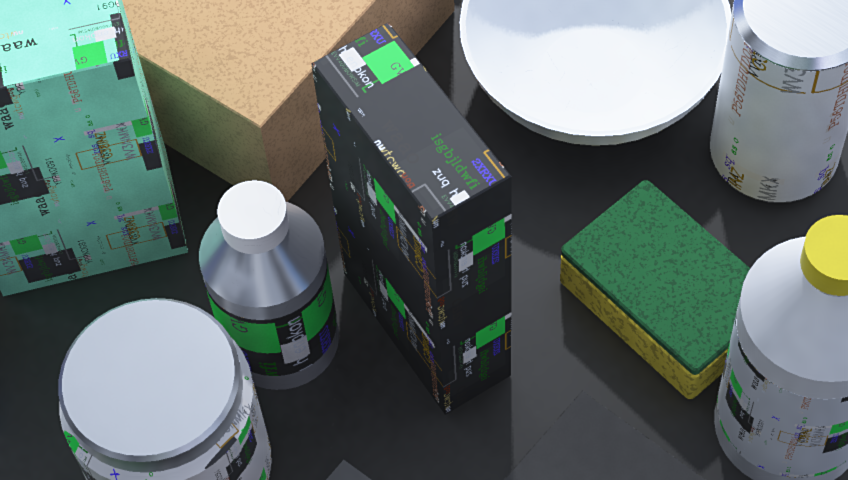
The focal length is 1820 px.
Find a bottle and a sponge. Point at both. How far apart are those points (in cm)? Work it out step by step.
Bottle: pixel (271, 285), depth ≈ 80.7 cm
Sponge: pixel (658, 285), depth ≈ 86.7 cm
Gap in the image plane ≈ 17.9 cm
Depth gap = 86.7 - 80.7 = 6.0 cm
Straight-line distance = √(gap in the image plane² + depth gap²) = √(17.9² + 6.0²) = 18.9 cm
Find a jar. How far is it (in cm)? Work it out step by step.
Location: (161, 398)
Opposite edges: (58, 389), (254, 389)
Size in the image = 254 - 58 = 196 px
Actual size ≈ 8.4 cm
Distance = focal length × actual size / size in the image = 1820 × 8.4 / 196 = 78.0 cm
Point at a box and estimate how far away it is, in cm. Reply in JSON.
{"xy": [418, 215], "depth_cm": 73.2}
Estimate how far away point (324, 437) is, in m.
0.869
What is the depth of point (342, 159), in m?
0.797
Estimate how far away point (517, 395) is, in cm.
87.7
